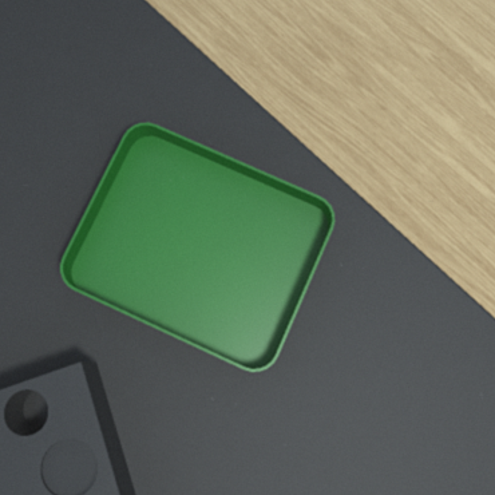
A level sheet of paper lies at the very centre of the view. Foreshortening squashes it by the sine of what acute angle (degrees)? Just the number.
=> 82
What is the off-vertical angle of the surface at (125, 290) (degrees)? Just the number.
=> 90
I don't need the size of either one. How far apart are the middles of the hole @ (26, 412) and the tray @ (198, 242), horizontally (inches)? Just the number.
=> 7.1
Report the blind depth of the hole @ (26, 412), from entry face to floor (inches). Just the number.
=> 2.2
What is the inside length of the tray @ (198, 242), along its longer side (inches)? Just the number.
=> 7.3
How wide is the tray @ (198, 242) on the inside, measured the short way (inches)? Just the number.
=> 5.8
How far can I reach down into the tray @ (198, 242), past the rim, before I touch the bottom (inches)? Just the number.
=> 1.3
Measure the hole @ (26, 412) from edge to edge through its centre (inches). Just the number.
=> 1.3
